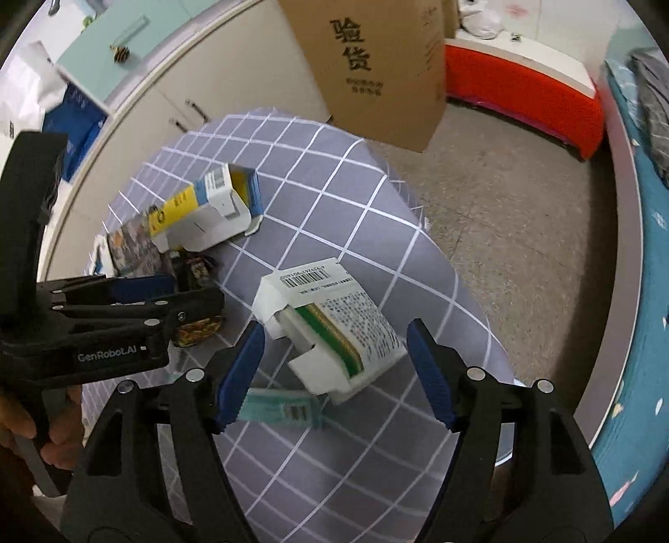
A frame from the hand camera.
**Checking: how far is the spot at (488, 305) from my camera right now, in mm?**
737 mm

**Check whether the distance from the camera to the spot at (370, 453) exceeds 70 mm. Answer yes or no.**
yes

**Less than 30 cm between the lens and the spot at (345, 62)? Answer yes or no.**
no

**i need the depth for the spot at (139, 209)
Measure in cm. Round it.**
28 cm

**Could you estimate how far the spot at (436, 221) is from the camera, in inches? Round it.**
35 in

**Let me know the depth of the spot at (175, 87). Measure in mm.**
476 mm

